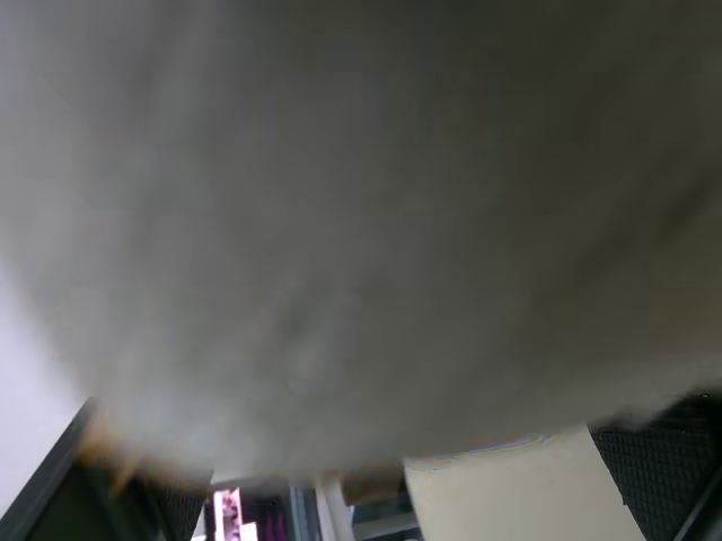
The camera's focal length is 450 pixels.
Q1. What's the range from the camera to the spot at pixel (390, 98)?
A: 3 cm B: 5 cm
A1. B

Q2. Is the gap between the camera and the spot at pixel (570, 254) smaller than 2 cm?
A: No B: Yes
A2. A

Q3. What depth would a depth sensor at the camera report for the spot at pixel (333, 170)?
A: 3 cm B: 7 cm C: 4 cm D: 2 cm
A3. C

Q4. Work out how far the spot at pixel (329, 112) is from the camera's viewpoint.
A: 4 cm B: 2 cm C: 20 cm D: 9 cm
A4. A

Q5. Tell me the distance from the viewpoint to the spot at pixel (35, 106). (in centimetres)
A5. 4 cm

